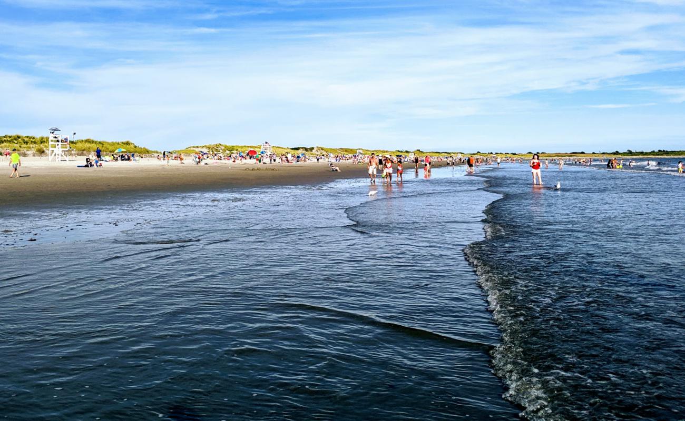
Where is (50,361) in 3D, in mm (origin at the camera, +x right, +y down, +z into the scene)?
(-3086, 1603, 5227)

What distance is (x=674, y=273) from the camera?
30.5 ft

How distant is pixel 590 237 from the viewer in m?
13.7

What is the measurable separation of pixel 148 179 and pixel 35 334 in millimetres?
36452

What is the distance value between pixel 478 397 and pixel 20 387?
431 centimetres

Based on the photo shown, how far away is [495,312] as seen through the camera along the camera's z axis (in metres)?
7.16

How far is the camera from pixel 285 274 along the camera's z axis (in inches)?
372

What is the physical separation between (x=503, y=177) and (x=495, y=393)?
56452mm

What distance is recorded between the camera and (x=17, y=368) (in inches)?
199

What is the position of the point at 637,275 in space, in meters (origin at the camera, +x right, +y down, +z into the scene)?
(5.45, 1.20, 9.14)

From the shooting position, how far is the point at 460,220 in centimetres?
1823

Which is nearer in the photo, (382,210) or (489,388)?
(489,388)

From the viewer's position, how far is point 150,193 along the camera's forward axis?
28.4 metres

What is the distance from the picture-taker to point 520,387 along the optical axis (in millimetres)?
4848

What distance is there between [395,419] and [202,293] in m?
4.69

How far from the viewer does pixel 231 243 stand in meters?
12.8

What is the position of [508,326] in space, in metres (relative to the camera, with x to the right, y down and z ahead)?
(2.20, 1.54, 6.54)

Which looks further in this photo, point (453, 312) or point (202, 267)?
point (202, 267)

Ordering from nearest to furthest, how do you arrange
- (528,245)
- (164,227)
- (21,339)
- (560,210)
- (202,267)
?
(21,339)
(202,267)
(528,245)
(164,227)
(560,210)

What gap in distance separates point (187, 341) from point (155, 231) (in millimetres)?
9422

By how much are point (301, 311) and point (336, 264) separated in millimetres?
3329

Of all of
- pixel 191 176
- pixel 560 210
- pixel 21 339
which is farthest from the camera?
pixel 191 176

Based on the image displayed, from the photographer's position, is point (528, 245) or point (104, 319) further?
point (528, 245)
